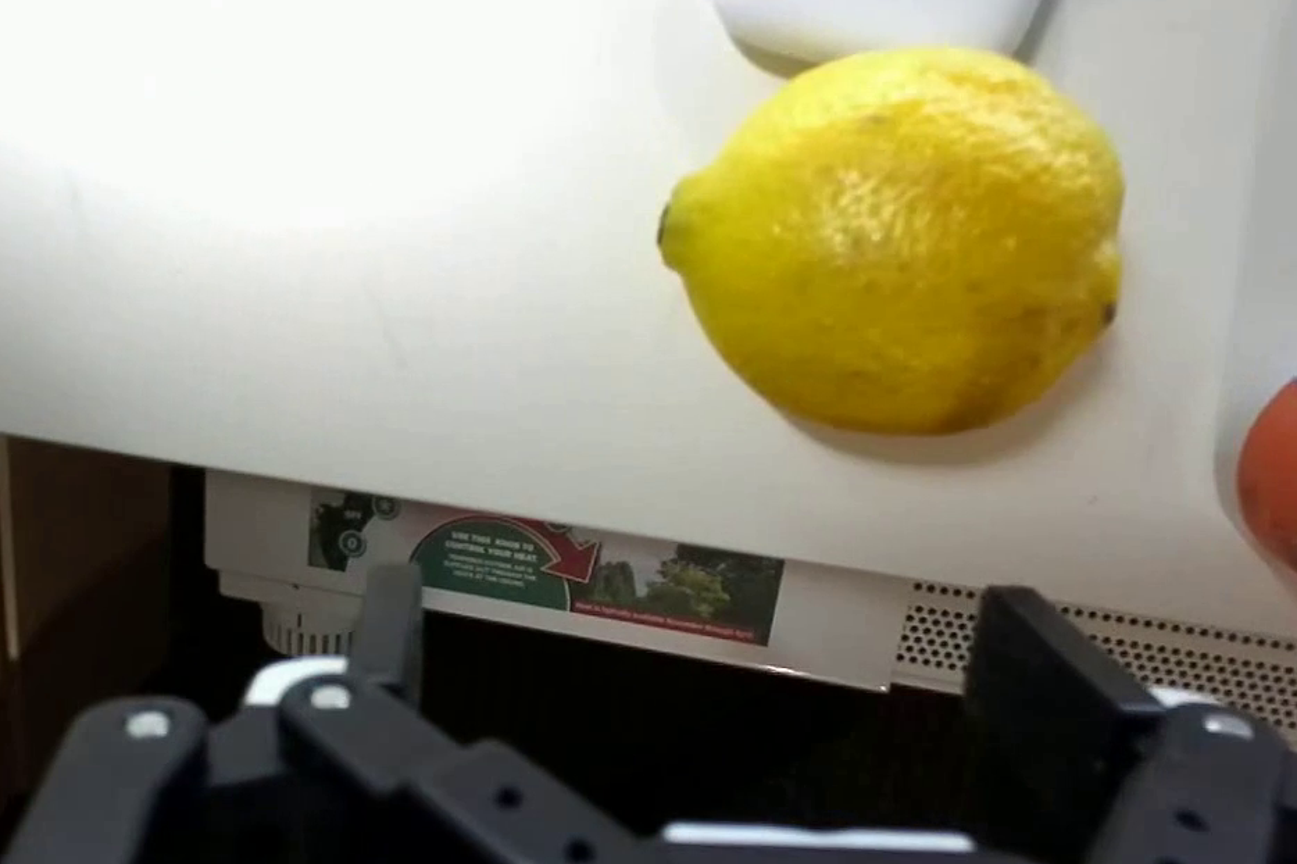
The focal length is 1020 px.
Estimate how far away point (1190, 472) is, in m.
0.22
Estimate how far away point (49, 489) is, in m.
0.88
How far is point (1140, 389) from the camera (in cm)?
21.3
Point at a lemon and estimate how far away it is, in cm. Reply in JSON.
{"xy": [897, 246], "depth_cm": 16.0}
